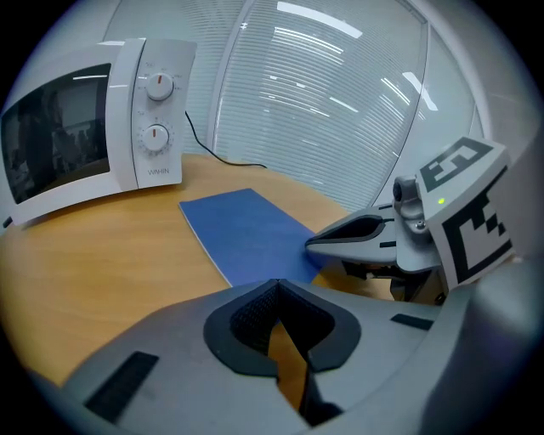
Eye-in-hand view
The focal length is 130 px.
the notebook seen at (x=246, y=234) depth value - 166mm.
range to pixel (x=171, y=228) - 139mm.
nearer item, pixel (x=159, y=259) vs pixel (x=366, y=200) - Pixel (x=159, y=259).
depth margin pixel (x=266, y=137) over pixel (x=378, y=268) - 467mm.
viewer distance to pixel (x=349, y=190) - 726mm.
